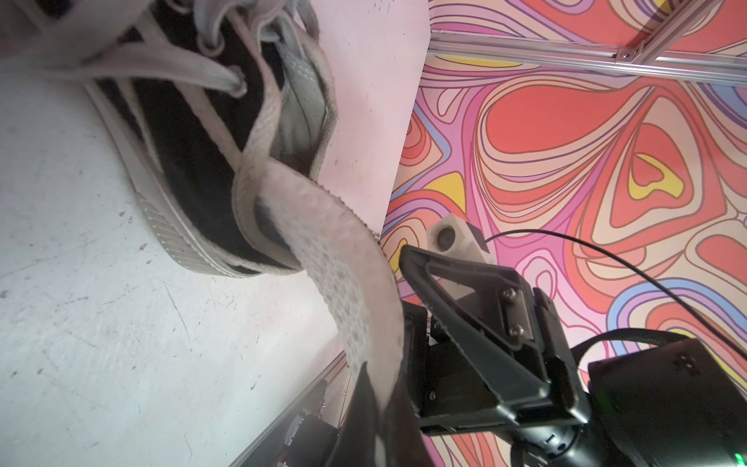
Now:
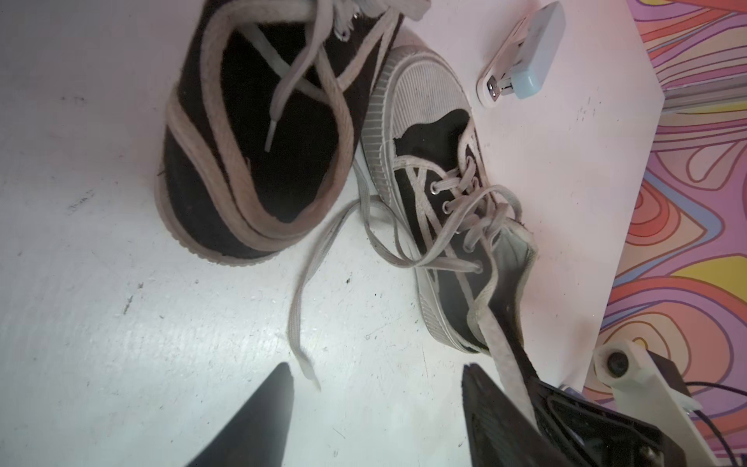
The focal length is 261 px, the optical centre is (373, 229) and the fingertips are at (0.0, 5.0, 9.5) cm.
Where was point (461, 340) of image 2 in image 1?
[227, 257]
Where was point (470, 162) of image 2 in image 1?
out of view
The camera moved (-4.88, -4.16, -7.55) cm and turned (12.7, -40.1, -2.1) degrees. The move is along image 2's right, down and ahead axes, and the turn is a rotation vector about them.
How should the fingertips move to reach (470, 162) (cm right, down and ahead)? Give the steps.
Same point in image 1: out of view, so can't triangulate
Depth ≈ 20.9 cm
Right of the camera ≈ 7.8 cm
Down from the camera ≈ -5.0 cm
Offset = (right, down, depth) - fingertips = (7.8, -5.0, 20.9) - (0.0, 5.0, 9.5) = (7.8, -10.0, 11.4) cm
Would closing now pinch that exact spot? no
